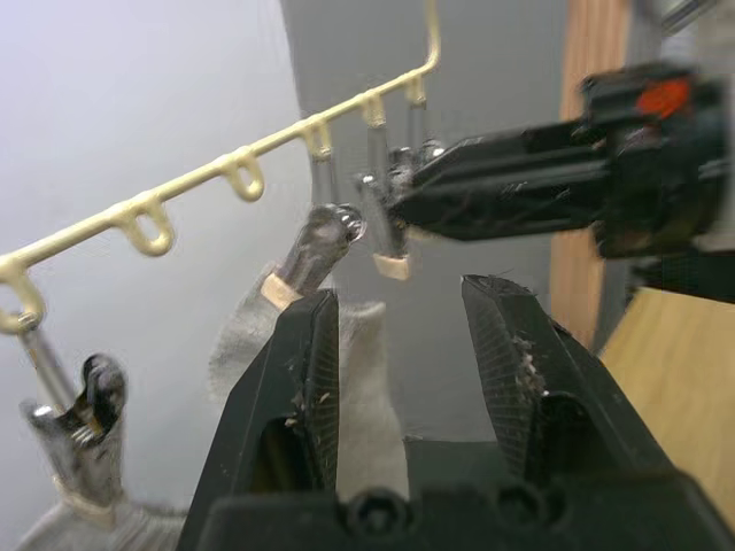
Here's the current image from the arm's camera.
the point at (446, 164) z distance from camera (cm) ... 16.1
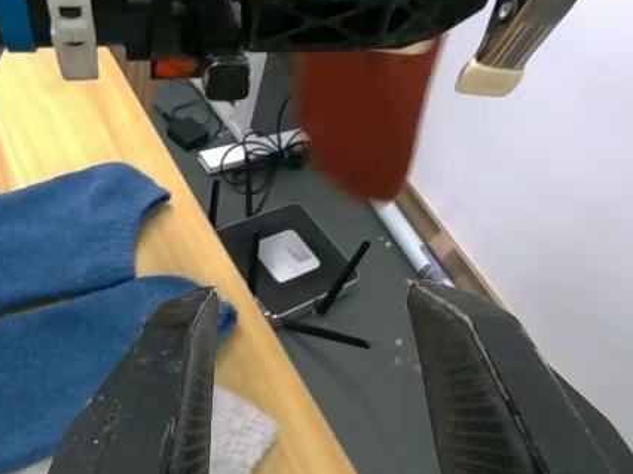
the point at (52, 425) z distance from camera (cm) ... 26.2
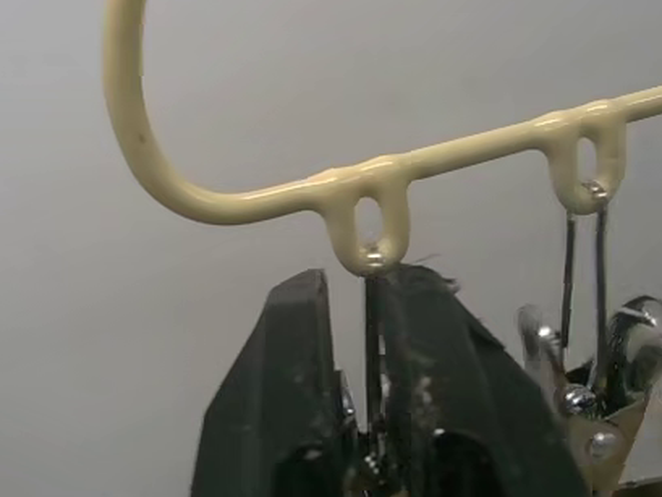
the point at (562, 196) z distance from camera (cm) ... 14.2
